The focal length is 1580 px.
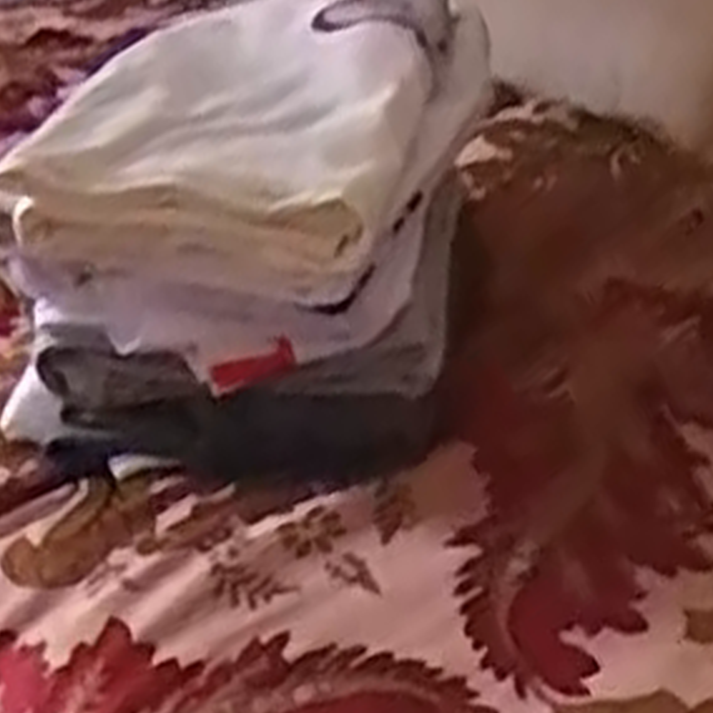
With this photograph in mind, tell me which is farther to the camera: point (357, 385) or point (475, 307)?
point (475, 307)

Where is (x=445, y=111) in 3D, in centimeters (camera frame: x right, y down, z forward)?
(4.1, -11.4, 75.3)

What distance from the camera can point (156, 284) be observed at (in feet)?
2.116

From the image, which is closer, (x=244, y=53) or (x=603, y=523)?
(x=603, y=523)

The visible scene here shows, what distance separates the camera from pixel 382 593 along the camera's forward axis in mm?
582

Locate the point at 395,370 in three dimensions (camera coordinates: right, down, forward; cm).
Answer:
(1.6, 0.6, 66.7)

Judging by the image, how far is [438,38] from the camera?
77.5 cm

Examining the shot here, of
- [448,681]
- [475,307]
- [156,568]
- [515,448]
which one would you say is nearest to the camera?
[448,681]

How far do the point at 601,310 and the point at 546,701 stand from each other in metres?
0.279

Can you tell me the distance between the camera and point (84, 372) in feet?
2.195

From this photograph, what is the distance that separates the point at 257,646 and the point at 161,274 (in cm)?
16.4

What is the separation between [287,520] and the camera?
0.619 metres

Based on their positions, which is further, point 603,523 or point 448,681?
point 603,523

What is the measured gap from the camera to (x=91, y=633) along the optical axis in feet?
1.906

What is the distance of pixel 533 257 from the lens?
2.652 feet

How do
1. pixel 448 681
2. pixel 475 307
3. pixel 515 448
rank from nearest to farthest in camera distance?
pixel 448 681
pixel 515 448
pixel 475 307

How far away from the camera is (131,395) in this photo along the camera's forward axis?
0.668 metres

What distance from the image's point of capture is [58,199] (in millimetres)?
616

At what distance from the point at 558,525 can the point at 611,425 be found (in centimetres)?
7.4

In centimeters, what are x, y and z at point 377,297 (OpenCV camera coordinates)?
(0.9, -2.4, 65.6)

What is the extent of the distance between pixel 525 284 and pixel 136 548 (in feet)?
0.847

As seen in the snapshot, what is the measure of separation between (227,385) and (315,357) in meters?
0.039

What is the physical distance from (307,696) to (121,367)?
0.186 m
